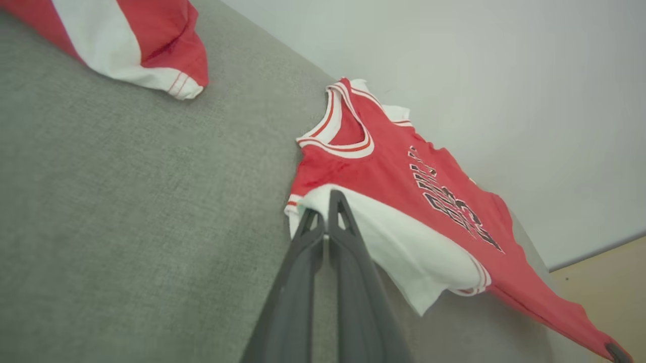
**Question:** Give me the depth of the point at (71, 165). I need it in mm. Leave out the unit.
**Answer:** 124

**Question:** Depth of the point at (189, 100) from the viewer? I need it in mm. Leave out the unit.
**Answer:** 184

**Question:** Distance of the point at (169, 325) from the lens? I need it in mm. Leave out the unit.
**Answer:** 115

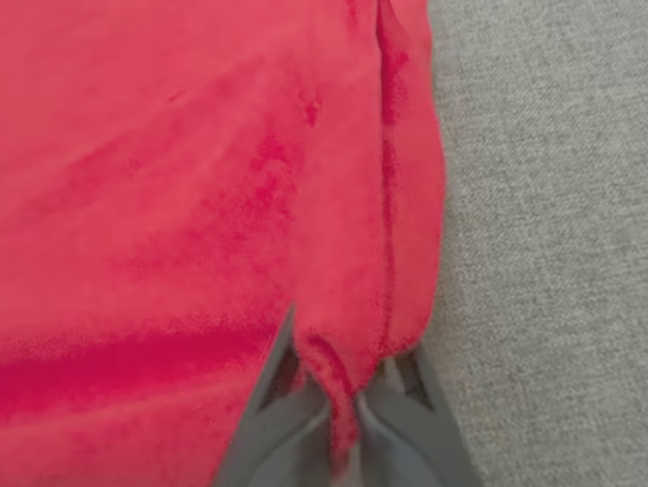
**Question:** Give me the depth of the point at (269, 271). I need it in mm. Leave out the unit.
**Answer:** 125

**Question:** Depth of the point at (441, 90) from the viewer? I need it in mm. Leave out the unit.
**Answer:** 163

**Question:** Distance of the point at (4, 166) from the lens? I need it in mm. Leave out the unit.
**Answer:** 161

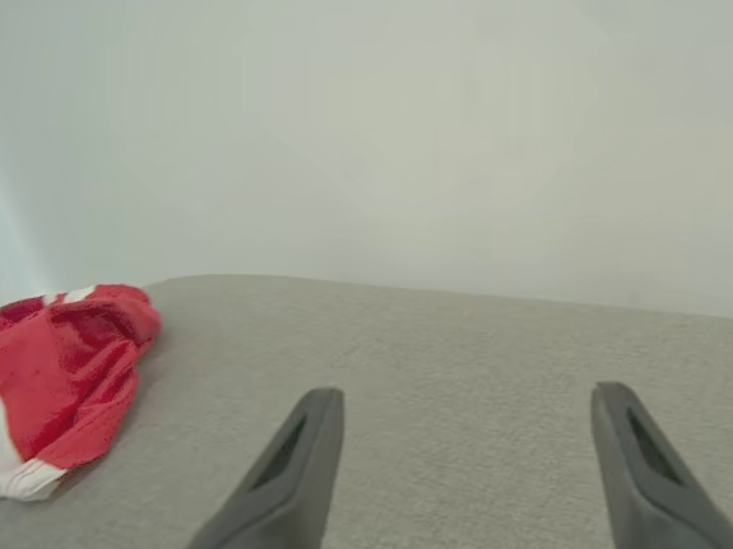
**Question:** Give me the depth of the point at (288, 305). I need it in mm. Leave out the unit.
**Answer:** 506

**Question:** Depth of the point at (711, 459) from the viewer? I need it in mm. Leave out the unit.
**Answer:** 238

**Question:** Distance of the point at (713, 353) from the lens? I need it in mm. Leave out the unit.
**Answer:** 319

